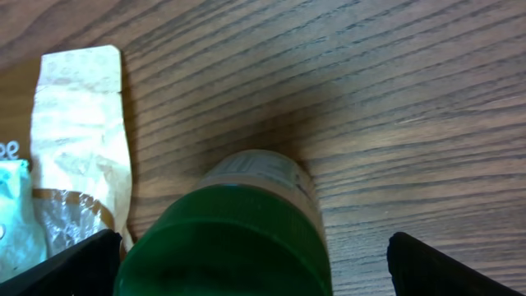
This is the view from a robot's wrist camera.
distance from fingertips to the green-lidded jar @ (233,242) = 0.03 meters
